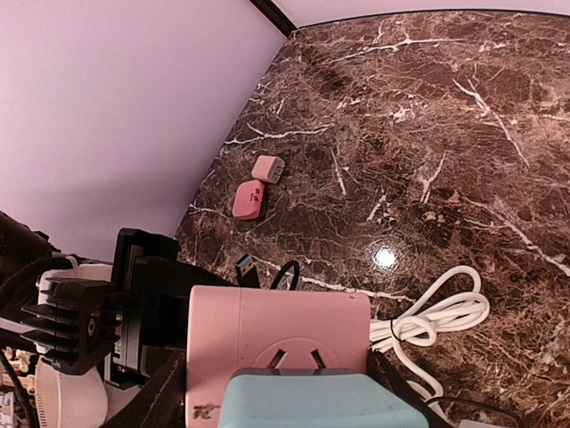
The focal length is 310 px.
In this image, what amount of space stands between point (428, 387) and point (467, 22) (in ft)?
1.697

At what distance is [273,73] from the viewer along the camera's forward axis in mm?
653

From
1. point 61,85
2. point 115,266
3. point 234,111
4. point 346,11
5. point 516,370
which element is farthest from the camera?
point 234,111

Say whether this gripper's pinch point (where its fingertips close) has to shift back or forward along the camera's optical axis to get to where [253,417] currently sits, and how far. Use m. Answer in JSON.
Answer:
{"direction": "back", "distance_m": 0.041}

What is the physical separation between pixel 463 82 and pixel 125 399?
90.1cm

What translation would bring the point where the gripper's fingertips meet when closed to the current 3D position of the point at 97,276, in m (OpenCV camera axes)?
(-0.100, -0.018, 0.053)

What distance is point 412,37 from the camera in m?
0.421

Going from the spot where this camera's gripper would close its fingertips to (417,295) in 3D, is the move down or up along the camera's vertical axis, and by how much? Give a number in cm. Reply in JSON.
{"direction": "down", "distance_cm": 3.4}

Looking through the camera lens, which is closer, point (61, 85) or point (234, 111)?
point (61, 85)

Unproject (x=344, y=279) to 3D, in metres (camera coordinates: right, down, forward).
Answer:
(0.082, 0.079, 0.359)

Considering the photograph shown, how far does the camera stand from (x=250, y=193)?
51.1cm

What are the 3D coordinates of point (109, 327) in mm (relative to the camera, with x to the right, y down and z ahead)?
(-77, 52, 119)

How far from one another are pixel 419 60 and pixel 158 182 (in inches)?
22.63

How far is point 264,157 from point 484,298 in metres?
0.390

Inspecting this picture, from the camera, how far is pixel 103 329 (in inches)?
4.37

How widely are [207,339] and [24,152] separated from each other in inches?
24.08

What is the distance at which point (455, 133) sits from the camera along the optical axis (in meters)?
0.325

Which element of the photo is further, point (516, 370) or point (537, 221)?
point (537, 221)

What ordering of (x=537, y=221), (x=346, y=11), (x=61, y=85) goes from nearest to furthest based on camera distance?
(x=537, y=221) → (x=61, y=85) → (x=346, y=11)

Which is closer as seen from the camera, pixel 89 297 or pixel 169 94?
pixel 89 297

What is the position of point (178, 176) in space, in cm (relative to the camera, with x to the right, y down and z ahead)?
(-22.7, -8.9, 67.7)

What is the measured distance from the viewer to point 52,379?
0.699 meters

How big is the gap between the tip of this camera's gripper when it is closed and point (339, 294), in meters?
0.033

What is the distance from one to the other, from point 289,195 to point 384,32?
1.159ft

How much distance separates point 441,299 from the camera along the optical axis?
0.900 feet

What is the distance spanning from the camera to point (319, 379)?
74 mm

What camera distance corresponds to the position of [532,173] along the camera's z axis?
247 mm
